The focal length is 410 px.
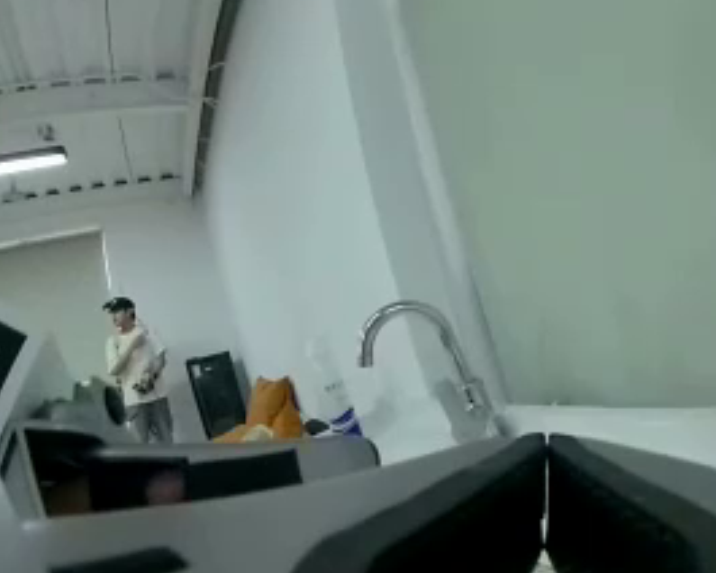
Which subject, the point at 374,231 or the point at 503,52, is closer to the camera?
the point at 503,52

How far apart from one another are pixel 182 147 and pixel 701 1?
4125 mm

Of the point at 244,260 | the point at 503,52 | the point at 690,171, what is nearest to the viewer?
the point at 690,171

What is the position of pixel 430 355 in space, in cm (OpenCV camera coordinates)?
(15.5, 15.5, 91.6)

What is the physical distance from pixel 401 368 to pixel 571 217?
0.533 meters

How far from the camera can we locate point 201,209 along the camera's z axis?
450.1 cm

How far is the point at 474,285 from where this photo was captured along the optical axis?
956 millimetres

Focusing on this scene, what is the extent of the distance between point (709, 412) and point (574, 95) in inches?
21.87

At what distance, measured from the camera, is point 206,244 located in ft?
14.625

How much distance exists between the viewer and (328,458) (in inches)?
6.02

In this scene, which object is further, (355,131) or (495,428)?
(355,131)

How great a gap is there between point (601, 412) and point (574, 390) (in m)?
0.303

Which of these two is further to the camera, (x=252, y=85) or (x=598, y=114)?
(x=252, y=85)

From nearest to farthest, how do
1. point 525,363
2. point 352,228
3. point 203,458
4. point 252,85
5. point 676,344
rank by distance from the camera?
point 203,458 < point 676,344 < point 525,363 < point 352,228 < point 252,85

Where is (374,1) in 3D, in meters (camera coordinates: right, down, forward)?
(-0.014, -0.764, 1.001)

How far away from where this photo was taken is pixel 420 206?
3.168 feet

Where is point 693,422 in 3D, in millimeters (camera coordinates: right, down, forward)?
(350, 170, 341)

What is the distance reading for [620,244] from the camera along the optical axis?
22.52 inches

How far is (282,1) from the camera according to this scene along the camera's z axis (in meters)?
1.339

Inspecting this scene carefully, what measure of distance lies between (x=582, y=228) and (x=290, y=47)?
1.136 meters

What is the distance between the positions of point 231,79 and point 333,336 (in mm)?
1727

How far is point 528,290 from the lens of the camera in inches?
31.49

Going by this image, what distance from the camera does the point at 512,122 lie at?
0.733m
